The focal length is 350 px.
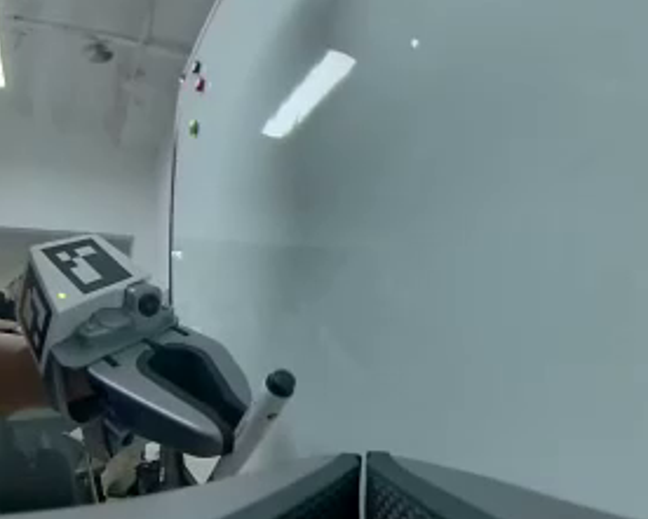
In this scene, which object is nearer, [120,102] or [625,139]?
[625,139]

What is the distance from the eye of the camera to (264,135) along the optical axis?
0.348 meters

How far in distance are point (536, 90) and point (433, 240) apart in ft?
0.266

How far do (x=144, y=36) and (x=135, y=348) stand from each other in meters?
2.716

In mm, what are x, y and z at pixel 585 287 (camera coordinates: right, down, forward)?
(91, 9, 103)

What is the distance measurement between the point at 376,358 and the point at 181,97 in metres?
0.837

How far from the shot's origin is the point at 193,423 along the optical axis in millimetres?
195

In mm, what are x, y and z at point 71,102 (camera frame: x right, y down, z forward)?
(-2186, -1359, 2664)

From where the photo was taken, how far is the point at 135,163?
342.1 centimetres

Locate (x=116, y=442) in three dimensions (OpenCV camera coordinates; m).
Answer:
(-0.162, 0.135, 0.235)

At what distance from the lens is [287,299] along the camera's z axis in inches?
11.47

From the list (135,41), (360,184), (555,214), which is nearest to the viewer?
(555,214)

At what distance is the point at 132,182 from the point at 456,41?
3904 millimetres

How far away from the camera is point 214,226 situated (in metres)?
0.480

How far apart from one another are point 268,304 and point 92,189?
3754 millimetres

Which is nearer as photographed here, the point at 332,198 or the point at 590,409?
the point at 590,409

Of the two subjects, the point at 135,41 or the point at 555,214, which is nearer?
the point at 555,214

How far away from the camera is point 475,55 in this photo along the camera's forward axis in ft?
0.477

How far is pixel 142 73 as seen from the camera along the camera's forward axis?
2.489 metres

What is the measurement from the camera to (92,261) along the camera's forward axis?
0.252 meters

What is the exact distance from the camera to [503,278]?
0.432 ft

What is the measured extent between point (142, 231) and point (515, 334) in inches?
153.18

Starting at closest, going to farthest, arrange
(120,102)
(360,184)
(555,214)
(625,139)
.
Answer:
(625,139), (555,214), (360,184), (120,102)
